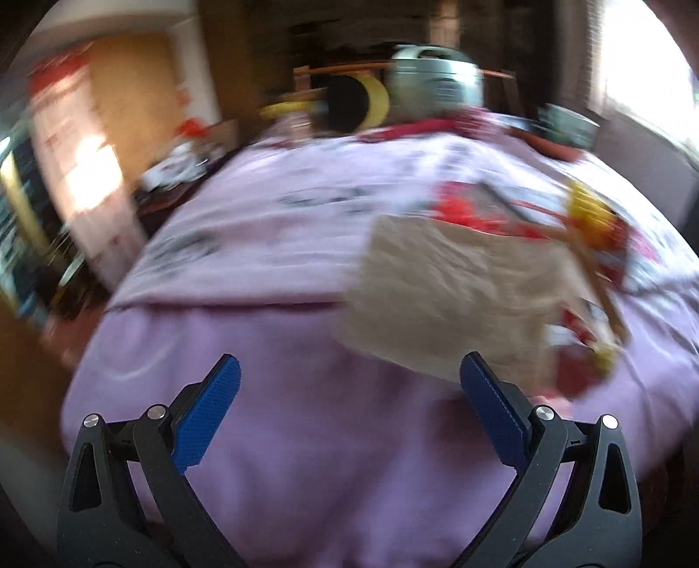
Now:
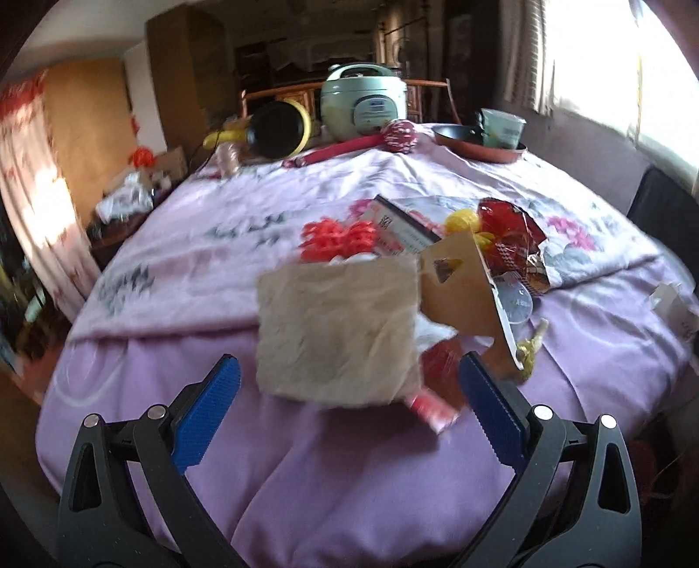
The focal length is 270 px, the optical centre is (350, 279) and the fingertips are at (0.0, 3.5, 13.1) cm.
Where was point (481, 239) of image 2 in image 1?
[576, 234]
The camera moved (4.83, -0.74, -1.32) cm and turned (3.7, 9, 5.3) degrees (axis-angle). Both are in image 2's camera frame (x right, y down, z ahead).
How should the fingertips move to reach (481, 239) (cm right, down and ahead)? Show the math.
Match in image 1: (576, 234)
Lens distortion: too large to triangulate
Depth ≈ 21.4 cm
Right of the camera ≈ 11.4 cm
Down from the camera ≈ -3.5 cm
Offset = (right, down, depth) - fingertips = (11.4, -3.5, 21.4) - (0.0, 3.5, 13.1) = (11.4, -7.0, 8.3) cm
Between the fingers? no
